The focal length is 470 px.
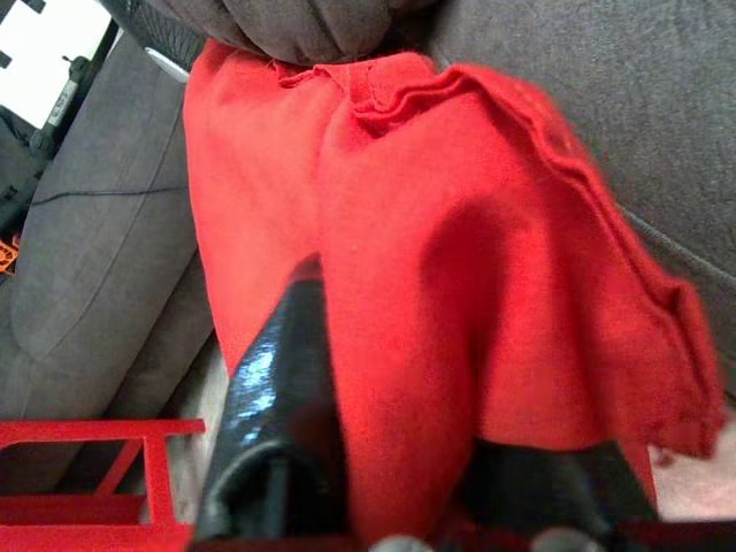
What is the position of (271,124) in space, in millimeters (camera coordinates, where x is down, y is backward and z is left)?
(-42, -133, 28)

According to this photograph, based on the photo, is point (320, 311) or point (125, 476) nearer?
point (320, 311)

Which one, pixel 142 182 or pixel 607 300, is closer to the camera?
pixel 607 300

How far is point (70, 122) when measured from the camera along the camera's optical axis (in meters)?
0.828

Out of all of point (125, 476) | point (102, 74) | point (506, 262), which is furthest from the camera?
point (125, 476)

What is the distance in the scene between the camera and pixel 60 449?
2.977ft

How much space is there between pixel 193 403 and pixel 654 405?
3.533 ft

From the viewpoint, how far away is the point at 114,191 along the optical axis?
78.3 cm

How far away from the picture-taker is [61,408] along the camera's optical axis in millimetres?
856

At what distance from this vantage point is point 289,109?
0.430 ft

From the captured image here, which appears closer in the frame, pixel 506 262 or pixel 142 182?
pixel 506 262

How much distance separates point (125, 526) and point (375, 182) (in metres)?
0.947

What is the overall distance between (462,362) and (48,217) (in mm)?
918

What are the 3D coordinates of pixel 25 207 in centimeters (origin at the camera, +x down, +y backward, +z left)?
(-11.8, -88.2, 65.5)

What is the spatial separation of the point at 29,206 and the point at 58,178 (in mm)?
154

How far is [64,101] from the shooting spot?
82.7cm

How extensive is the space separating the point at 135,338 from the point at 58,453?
0.942 ft

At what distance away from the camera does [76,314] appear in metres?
0.800

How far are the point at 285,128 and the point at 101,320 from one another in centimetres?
84.0

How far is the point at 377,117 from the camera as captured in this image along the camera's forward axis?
0.263ft

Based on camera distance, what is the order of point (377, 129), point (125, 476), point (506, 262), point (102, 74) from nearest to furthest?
point (506, 262) → point (377, 129) → point (102, 74) → point (125, 476)

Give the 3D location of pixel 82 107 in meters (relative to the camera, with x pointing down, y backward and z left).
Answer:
(-0.278, -0.793, 0.492)

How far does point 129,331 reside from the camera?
85.6 cm
